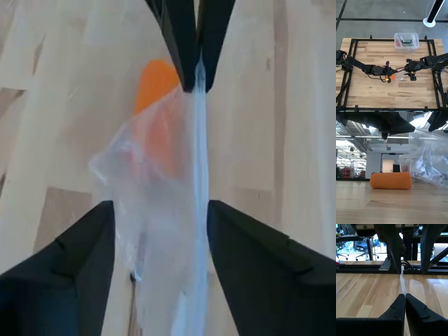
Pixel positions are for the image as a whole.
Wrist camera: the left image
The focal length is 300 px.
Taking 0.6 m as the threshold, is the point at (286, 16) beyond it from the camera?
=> nope
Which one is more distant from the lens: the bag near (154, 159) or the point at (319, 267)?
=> bag near (154, 159)
